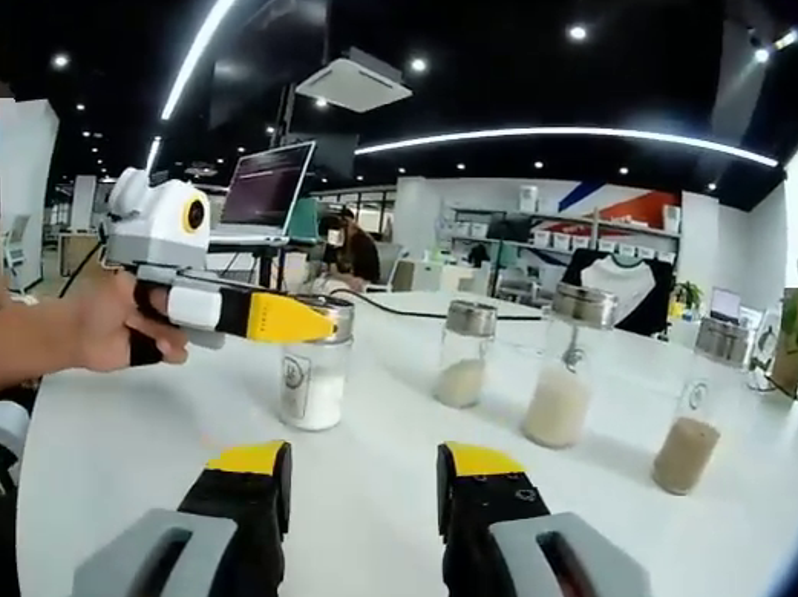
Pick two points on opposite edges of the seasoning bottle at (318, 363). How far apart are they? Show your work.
Physical span ≈ 4.1 cm
Endpoints: (282, 358), (346, 367)
Apparent span = √((346 - 282)² + (367 - 358)²) = 65 px
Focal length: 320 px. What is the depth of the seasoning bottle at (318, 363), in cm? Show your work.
Distance from the camera = focal length × physical span / apparent span = 320 × 4.1 / 65 = 20.2 cm
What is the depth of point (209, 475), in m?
0.072
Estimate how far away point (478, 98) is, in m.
3.282
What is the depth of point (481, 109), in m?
3.522
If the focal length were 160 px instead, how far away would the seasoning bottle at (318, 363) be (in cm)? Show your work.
Distance from the camera = focal length × physical span / apparent span = 160 × 4.1 / 65 = 10.1 cm
